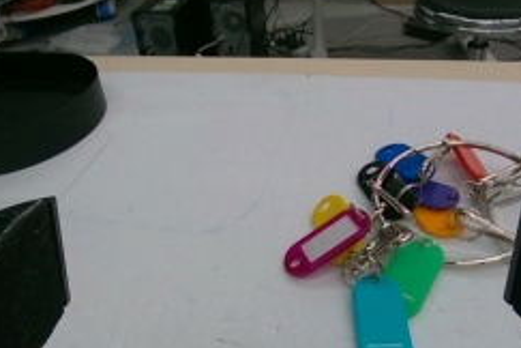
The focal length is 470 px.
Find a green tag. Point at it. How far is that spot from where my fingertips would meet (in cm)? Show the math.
Where the fingertips would meet: pixel (272, 222), depth ≈ 11.2 cm
Green tag: pixel (417, 258), depth ≈ 21.8 cm
Ahead = object depth - fingertip depth = 21.8 - 11.2 = 10.6 cm
Right of the fingertips ≈ 7.6 cm
Down from the fingertips ≈ 2.3 cm
Total distance = sqrt(ahead^2 + right^2 + down^2) = sqrt(10.6^2 + 7.6^2 + 2.3^2) = 13.2 cm
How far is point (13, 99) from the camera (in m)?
0.427
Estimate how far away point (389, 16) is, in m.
2.299
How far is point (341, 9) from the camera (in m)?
2.456
